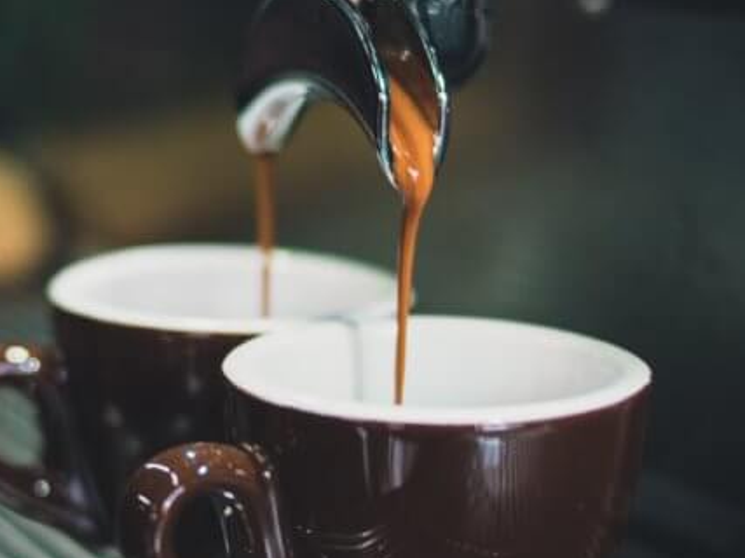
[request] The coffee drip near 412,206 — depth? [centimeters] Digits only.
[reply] 42.7
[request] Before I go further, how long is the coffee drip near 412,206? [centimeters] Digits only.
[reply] 5.0
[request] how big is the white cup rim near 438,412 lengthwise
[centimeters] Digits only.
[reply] 6.9
